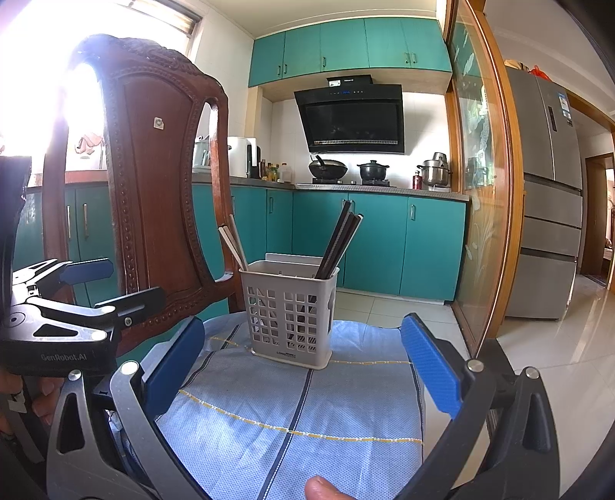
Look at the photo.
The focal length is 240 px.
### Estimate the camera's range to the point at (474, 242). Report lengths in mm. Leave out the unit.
1186

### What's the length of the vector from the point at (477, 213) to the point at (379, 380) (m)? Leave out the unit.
1.336

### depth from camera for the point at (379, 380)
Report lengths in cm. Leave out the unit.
30.5

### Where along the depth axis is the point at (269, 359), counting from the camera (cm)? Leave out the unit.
36.9

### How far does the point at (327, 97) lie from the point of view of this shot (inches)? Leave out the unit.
65.3

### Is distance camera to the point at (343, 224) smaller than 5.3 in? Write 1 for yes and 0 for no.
0

